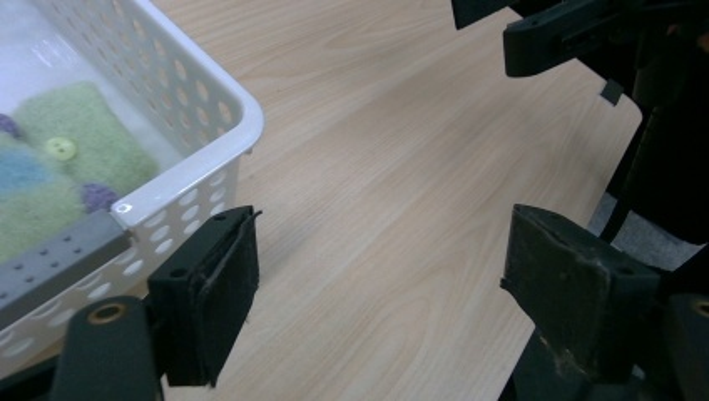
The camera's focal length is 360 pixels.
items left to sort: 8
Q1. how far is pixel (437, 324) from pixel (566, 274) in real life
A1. Pixel (566, 274) and pixel (437, 324) sit about 148 mm from each other.

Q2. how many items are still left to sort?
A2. 8 items

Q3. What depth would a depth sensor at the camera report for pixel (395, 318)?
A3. Pixel (395, 318) appears at a camera distance of 204 mm.

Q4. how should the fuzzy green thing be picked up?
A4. pinch a soft fold of it gently and lift slowly so the button and fuzzy bits don't get pulled off.

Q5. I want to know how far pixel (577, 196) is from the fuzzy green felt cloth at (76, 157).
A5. Going straight from pixel (577, 196) to the fuzzy green felt cloth at (76, 157) covers 344 mm.

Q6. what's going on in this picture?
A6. a white plastic basket with a fuzzy green item inside sits on a light wood-grain table, with black gripper fingers in front and more black equipment on the right.

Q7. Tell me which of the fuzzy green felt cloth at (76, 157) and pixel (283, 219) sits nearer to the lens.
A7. Between pixel (283, 219) and the fuzzy green felt cloth at (76, 157), the nearer to the camera turns out to be the fuzzy green felt cloth at (76, 157).

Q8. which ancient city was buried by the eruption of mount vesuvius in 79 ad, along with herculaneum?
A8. pompeii

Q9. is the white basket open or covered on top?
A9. it's open on top, with no lid on it.

